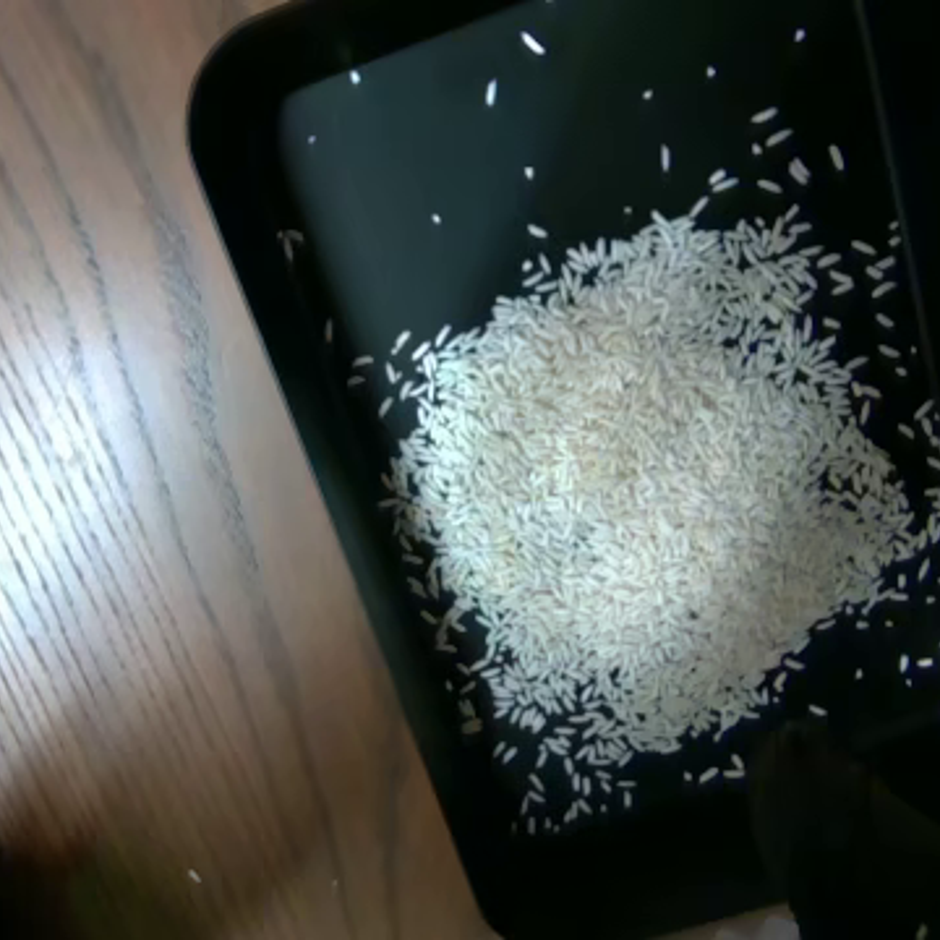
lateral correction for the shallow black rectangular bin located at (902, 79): right
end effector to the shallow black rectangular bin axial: 173 mm
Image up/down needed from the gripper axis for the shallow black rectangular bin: up
